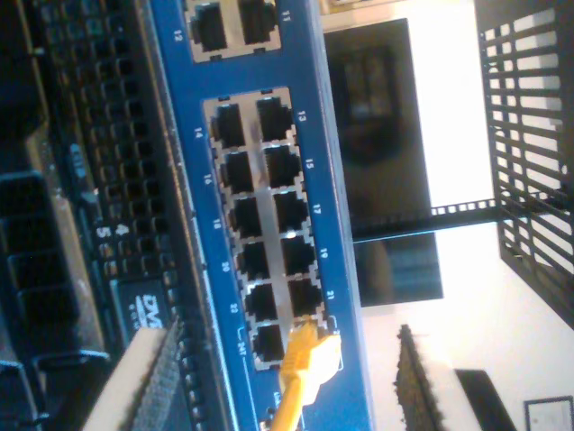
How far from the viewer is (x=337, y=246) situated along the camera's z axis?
6.52 inches

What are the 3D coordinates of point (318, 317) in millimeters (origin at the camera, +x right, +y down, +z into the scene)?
(10, 32, 171)

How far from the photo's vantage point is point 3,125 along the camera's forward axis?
151 millimetres

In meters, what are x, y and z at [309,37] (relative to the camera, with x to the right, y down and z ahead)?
(0.006, -0.049, 0.152)

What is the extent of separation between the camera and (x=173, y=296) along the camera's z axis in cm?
16.2

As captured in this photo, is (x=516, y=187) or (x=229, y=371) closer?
(x=229, y=371)

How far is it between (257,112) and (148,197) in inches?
1.55

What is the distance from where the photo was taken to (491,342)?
2849 mm

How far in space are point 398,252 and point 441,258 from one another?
21.7cm

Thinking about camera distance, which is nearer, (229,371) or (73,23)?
(73,23)

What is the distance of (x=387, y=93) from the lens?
2.491 meters

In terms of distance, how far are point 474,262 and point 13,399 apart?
9.135 feet

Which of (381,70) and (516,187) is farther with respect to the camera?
(381,70)

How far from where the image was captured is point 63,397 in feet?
0.560

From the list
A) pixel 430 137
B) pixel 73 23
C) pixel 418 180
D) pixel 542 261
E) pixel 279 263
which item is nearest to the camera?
pixel 73 23

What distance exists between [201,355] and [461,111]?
7.276 feet

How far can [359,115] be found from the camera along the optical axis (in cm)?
252.3

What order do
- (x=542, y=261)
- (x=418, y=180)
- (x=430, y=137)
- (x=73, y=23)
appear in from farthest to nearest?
(x=418, y=180)
(x=430, y=137)
(x=542, y=261)
(x=73, y=23)

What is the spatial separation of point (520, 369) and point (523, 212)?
2.725 meters

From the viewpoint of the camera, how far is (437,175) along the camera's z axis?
90.88 inches

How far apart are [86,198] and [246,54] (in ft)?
0.198

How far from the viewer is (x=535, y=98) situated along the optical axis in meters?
0.409

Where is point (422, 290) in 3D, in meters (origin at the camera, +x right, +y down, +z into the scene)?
(0.704, 0.392, 2.859)
